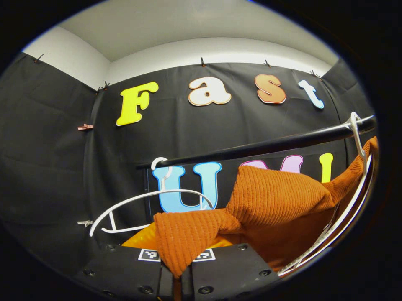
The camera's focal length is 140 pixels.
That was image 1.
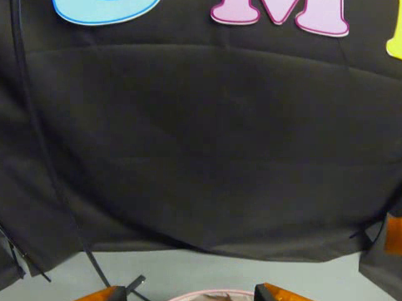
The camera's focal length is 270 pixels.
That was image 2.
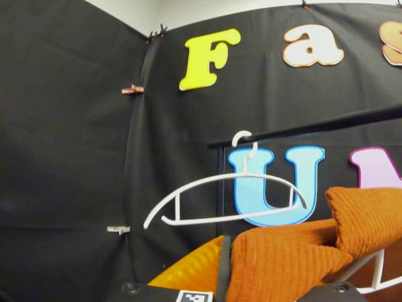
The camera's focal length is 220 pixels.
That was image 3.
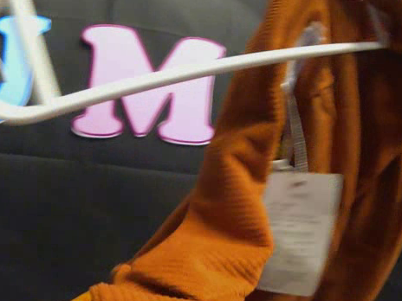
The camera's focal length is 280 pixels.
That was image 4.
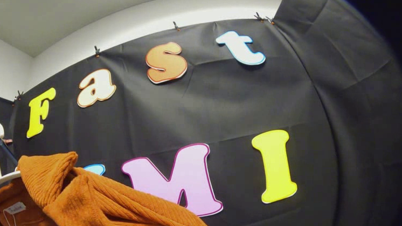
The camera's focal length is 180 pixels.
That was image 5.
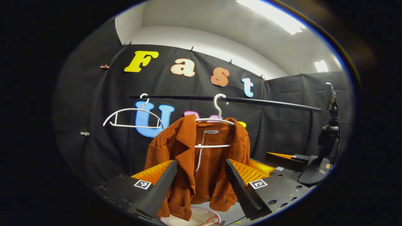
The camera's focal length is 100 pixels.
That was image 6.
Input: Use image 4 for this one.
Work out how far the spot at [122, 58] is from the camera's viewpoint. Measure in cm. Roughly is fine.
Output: approx. 58 cm
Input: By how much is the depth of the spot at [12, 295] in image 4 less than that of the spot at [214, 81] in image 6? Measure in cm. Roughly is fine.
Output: 36 cm
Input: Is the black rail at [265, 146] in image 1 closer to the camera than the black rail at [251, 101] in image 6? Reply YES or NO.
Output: YES
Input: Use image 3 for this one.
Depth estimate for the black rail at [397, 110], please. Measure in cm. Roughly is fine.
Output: approx. 15 cm
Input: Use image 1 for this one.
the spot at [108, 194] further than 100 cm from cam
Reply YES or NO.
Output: NO
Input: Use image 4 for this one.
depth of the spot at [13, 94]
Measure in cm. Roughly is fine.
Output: approx. 48 cm
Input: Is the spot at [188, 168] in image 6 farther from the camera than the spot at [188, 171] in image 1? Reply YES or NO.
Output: NO
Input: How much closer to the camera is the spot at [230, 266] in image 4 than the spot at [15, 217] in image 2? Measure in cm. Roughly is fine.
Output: 79 cm
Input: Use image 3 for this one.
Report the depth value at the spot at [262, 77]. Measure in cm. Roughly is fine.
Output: approx. 73 cm
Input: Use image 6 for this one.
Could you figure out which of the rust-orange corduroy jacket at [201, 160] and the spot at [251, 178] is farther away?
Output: the rust-orange corduroy jacket at [201, 160]
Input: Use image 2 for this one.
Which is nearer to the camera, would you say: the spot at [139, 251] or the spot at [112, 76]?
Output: the spot at [112, 76]
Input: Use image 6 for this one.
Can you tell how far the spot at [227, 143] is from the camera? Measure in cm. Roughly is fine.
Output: approx. 34 cm
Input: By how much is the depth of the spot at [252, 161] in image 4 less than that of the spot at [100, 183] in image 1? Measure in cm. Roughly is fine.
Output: 50 cm
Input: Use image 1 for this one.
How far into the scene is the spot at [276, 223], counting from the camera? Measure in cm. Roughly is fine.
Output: approx. 9 cm
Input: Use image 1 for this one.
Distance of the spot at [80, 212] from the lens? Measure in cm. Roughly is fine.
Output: approx. 49 cm
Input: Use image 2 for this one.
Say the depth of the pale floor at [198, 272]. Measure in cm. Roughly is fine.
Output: approx. 89 cm
